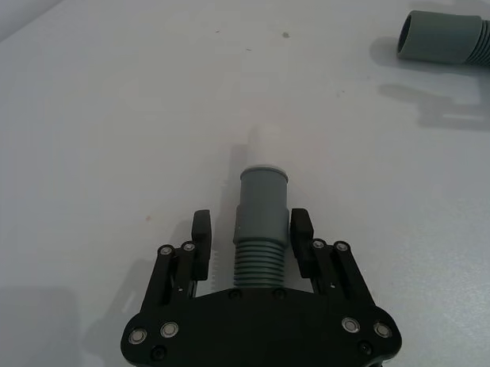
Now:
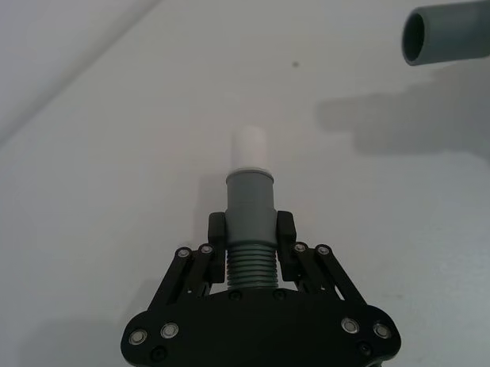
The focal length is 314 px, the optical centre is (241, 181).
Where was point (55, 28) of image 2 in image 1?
out of view
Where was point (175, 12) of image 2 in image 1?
out of view
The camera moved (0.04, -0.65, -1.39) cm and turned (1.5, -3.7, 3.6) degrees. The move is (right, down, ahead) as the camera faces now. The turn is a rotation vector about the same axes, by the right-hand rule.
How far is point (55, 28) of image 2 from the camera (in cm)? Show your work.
Same point in image 1: out of view, so can't triangulate
Depth ≈ 22.9 cm
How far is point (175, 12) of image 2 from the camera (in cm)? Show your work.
Same point in image 1: out of view, so can't triangulate
Depth ≈ 23.9 cm
